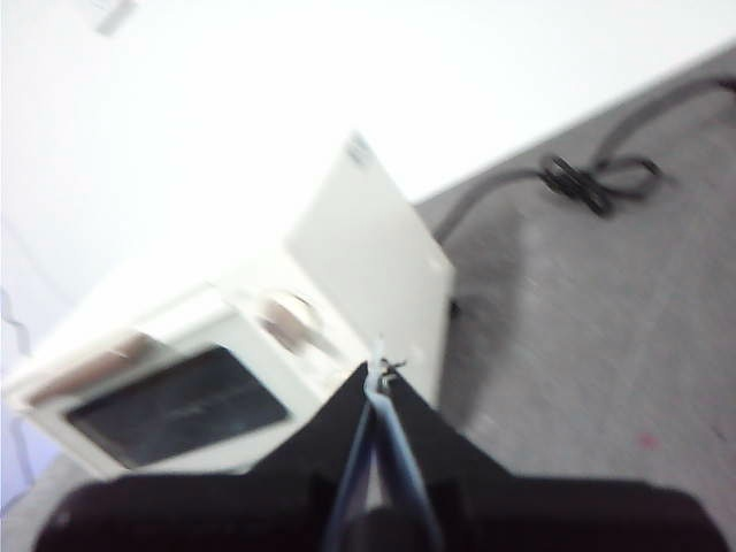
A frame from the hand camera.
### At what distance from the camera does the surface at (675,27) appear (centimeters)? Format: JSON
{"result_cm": 59.1}

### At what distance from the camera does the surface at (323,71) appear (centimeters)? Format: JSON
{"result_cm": 69.9}

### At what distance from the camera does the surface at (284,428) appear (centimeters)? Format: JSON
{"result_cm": 39.9}

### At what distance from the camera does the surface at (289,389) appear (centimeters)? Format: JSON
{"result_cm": 36.9}

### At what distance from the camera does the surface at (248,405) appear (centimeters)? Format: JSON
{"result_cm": 39.5}

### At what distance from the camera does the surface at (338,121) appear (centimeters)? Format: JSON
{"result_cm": 73.3}

